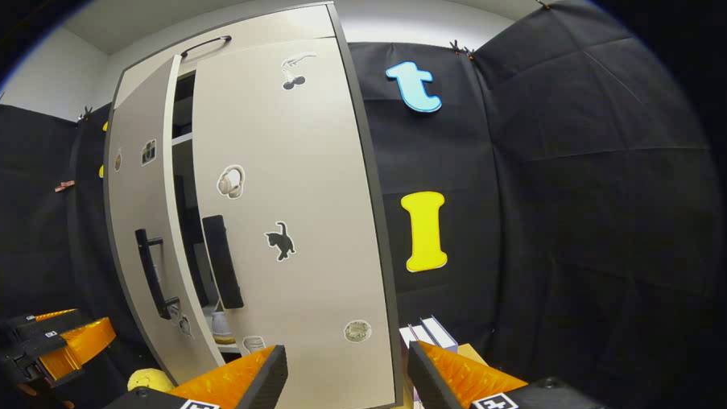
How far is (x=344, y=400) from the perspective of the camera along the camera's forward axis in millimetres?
357

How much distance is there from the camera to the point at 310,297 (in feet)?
1.158

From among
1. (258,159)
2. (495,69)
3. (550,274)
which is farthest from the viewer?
(495,69)

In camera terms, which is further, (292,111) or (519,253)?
(519,253)

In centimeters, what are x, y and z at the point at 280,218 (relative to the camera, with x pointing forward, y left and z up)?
(35.2, 11.7, -2.1)

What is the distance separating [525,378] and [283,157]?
123.7 cm

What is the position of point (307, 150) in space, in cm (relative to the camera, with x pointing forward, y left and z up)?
(36.4, 7.9, 9.1)

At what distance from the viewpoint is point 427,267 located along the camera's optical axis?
0.899 meters

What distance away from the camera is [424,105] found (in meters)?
0.928

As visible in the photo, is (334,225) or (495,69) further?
(495,69)

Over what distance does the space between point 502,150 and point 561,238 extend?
45.5 cm

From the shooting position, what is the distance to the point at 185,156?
47.9cm

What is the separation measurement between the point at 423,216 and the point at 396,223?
0.106 meters

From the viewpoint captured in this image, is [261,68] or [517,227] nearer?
[261,68]

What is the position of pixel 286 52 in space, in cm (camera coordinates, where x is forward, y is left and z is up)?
(36.9, 12.6, 31.1)

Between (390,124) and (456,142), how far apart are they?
269mm

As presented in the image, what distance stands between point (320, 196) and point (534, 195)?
79.8cm

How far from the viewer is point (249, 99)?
356 mm

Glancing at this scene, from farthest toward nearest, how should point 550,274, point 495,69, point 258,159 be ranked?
point 495,69 → point 550,274 → point 258,159

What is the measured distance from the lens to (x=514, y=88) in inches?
30.62

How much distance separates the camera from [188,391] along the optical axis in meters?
0.060

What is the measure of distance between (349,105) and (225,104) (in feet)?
0.662

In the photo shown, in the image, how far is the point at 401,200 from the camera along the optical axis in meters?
0.896
